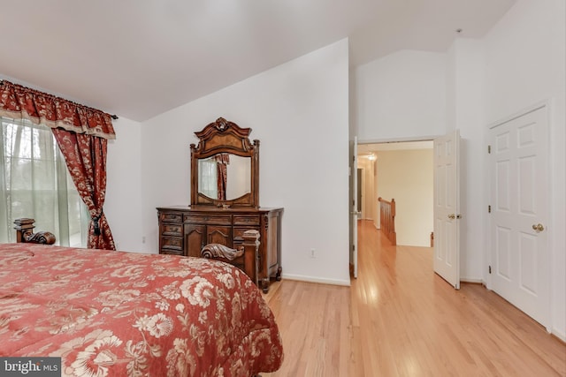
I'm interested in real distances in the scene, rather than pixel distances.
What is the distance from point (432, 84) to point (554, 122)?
5.92 feet

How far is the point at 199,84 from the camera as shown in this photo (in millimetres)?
3377

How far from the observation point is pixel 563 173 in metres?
2.01

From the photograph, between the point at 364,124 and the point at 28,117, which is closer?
the point at 28,117

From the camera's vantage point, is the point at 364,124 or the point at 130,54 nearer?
the point at 130,54

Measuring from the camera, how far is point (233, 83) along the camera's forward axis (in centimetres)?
357

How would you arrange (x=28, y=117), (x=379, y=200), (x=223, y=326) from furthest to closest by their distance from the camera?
(x=379, y=200), (x=28, y=117), (x=223, y=326)

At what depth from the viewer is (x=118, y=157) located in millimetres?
3662

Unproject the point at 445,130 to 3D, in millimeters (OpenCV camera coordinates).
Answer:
(2306, -829, 3574)

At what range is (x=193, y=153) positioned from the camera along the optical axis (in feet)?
12.2

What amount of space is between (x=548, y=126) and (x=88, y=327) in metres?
3.27

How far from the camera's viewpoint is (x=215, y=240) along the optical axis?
123 inches

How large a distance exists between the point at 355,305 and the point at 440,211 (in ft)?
6.21

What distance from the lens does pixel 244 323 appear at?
1225mm

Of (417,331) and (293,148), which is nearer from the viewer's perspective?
(417,331)

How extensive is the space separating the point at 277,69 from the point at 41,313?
11.1 feet

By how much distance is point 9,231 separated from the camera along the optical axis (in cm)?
242

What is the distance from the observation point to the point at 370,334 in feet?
6.72

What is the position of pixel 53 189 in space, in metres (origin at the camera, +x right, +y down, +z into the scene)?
(-2.59, 0.01, 2.84)

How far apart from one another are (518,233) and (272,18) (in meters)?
3.29

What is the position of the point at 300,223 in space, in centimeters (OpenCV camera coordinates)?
(23, 47, 331)

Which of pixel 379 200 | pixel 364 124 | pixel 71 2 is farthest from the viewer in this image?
pixel 379 200

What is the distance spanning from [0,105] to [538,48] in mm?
4951
